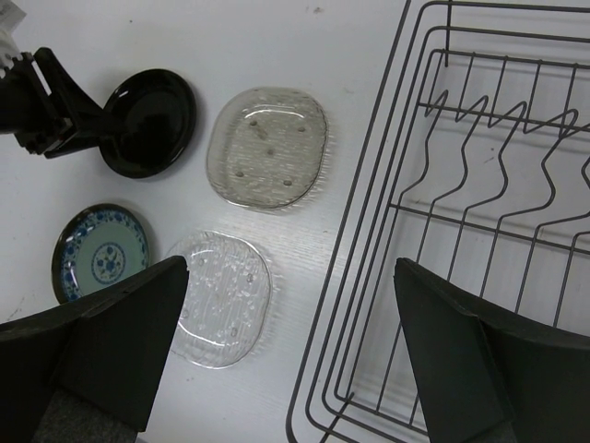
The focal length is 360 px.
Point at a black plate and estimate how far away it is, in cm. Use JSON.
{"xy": [154, 103], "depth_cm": 48.6}
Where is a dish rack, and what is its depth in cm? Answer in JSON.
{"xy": [470, 188], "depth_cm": 35.9}
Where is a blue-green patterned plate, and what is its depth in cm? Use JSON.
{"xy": [101, 248], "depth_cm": 47.0}
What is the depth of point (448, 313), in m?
0.09
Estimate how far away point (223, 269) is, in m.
0.42
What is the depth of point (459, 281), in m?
0.35
